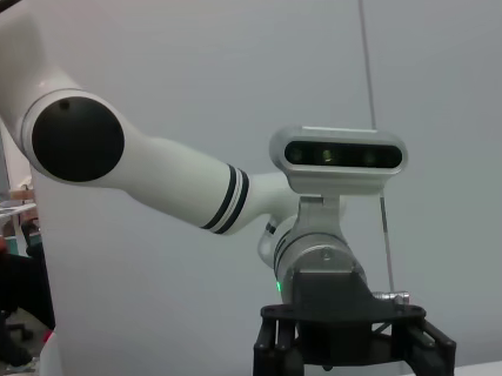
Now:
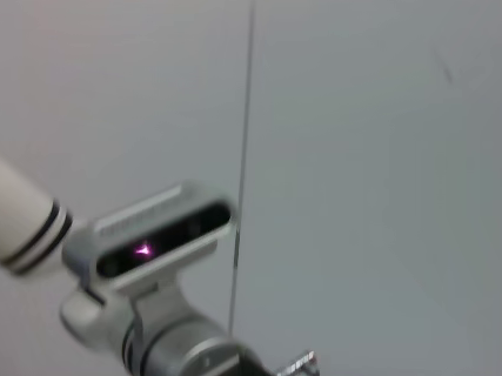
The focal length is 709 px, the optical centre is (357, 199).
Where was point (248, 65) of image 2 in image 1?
[364, 38]
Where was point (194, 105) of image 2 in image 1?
[322, 87]
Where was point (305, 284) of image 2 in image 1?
[454, 236]
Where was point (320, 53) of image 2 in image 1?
[429, 12]
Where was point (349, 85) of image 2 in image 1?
[463, 36]
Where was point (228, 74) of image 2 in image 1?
[347, 51]
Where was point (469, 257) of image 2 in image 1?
out of view
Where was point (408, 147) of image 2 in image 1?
out of view
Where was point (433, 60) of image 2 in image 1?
out of view
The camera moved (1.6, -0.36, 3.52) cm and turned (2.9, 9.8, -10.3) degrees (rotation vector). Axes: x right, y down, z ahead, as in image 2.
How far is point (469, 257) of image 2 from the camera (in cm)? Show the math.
In image 1: out of view, so can't triangulate
Depth ≈ 85.7 cm
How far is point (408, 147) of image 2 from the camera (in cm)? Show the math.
In image 1: out of view, so can't triangulate
Depth ≈ 82.2 cm
